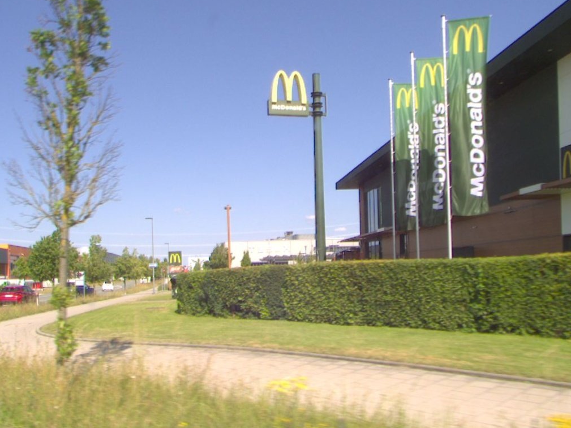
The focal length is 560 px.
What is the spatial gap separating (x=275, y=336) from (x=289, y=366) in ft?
10.3

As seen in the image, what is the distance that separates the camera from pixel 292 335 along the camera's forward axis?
11718 millimetres

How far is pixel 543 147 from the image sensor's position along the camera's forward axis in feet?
74.2

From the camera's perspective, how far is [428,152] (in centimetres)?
2378

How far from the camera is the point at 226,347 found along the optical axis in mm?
10230

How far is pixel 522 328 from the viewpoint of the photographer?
11.4 metres

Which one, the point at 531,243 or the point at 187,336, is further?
the point at 531,243

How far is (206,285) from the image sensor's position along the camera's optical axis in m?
18.3

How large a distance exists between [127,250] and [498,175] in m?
50.8

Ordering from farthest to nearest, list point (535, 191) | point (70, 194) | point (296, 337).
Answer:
point (535, 191)
point (296, 337)
point (70, 194)

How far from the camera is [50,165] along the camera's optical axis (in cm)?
615

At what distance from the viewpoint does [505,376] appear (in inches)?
285

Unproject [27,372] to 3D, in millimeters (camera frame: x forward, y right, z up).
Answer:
(7457, -3611, -2129)

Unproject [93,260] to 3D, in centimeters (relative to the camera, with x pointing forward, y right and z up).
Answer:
(4615, -1622, -375)

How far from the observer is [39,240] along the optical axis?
35894 mm

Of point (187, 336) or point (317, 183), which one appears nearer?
point (187, 336)

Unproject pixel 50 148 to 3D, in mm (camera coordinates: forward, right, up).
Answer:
(6039, -2563, 679)

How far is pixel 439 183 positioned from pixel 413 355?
15615 millimetres

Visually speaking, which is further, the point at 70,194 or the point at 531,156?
the point at 531,156

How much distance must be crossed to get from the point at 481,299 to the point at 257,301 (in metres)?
6.85

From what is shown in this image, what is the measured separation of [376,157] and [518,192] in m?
18.6

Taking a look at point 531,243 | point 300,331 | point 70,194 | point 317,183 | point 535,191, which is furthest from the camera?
point 317,183

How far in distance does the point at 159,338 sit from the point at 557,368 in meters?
7.76
